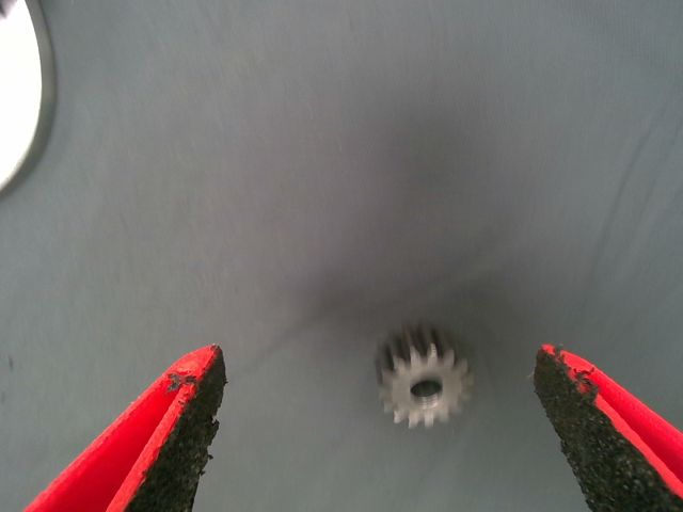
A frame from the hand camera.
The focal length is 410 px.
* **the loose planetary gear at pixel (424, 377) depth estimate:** 18.1 centimeters.
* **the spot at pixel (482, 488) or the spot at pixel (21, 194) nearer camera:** The spot at pixel (21, 194).
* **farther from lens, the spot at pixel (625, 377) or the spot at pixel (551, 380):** The spot at pixel (625, 377).
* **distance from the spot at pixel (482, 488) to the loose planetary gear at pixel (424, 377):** 11.1 centimeters.
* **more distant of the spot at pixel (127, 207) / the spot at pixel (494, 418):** The spot at pixel (494, 418).
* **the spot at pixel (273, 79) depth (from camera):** 15.2 centimeters.
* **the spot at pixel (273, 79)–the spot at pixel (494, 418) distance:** 19.7 centimeters.
